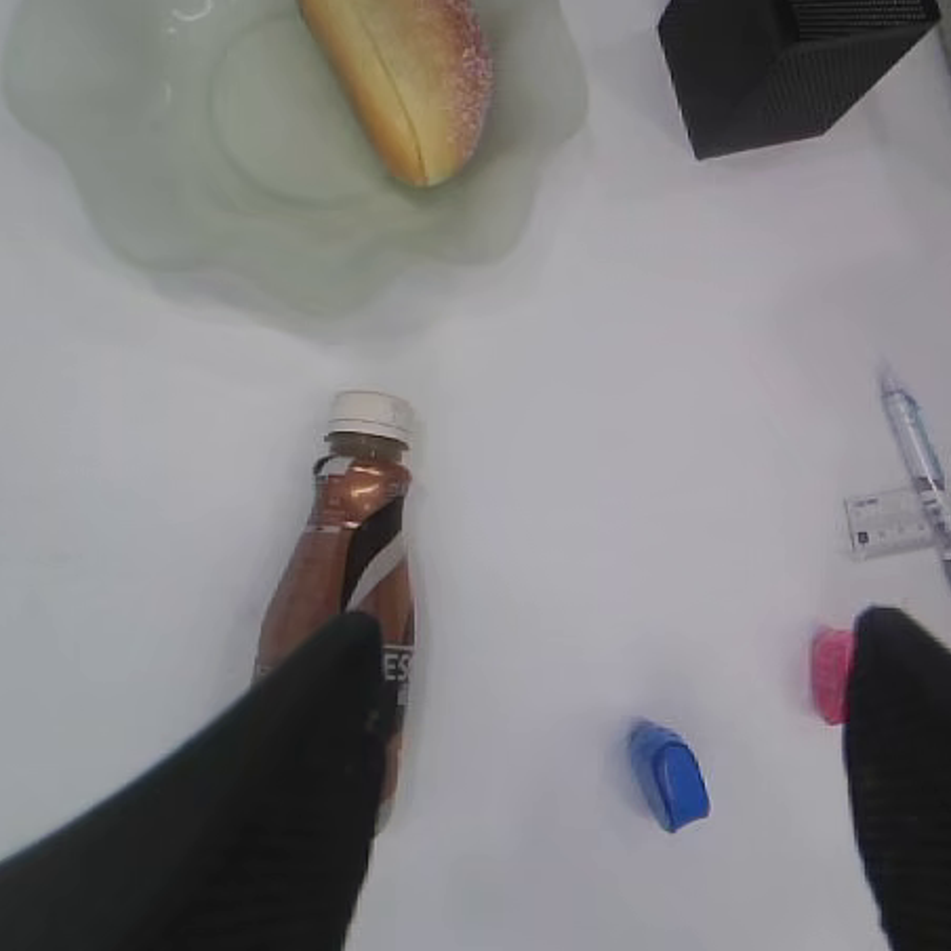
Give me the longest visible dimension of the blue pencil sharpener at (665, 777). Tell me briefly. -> 4.7 cm.
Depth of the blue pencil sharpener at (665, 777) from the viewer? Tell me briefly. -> The camera is 41.1 cm from the blue pencil sharpener at (665, 777).
